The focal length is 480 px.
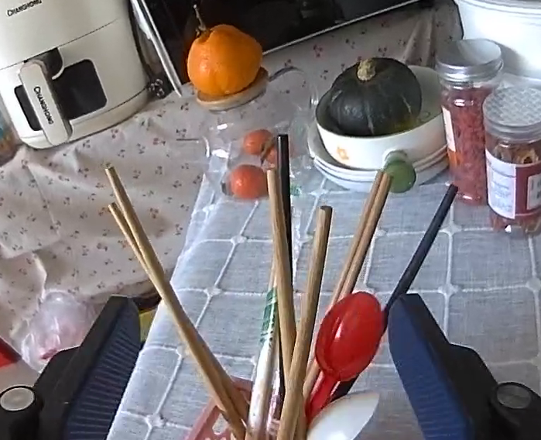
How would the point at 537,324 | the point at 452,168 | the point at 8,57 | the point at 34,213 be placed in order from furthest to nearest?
the point at 34,213 > the point at 8,57 > the point at 452,168 > the point at 537,324

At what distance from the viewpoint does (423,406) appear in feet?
0.30

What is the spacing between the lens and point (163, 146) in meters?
0.67

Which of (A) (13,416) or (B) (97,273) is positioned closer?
(A) (13,416)

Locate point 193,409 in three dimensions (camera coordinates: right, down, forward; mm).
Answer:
(-62, 153, 361)

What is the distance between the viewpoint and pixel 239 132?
1.696ft

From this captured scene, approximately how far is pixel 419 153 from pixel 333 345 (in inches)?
11.37

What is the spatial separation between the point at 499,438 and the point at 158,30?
1.849 ft

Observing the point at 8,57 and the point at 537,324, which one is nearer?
the point at 537,324

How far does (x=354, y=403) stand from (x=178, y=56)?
48.8 cm

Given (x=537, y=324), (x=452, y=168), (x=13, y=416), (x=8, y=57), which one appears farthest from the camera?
(x=8, y=57)

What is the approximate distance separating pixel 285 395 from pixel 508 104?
0.908ft

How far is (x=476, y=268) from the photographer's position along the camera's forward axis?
1.222ft

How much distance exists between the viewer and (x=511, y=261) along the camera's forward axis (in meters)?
0.36

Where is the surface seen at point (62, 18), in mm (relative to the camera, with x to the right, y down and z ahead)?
(-279, -264, 552)

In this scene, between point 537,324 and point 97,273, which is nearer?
point 537,324

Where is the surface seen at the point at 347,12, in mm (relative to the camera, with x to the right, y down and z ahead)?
(101, -270, 576)

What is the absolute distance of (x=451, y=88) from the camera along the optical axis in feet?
1.18

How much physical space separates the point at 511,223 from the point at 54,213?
24.07 inches

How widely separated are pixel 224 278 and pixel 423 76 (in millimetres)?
302

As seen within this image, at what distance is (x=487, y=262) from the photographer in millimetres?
372

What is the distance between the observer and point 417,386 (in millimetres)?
96

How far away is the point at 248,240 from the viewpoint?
0.50m
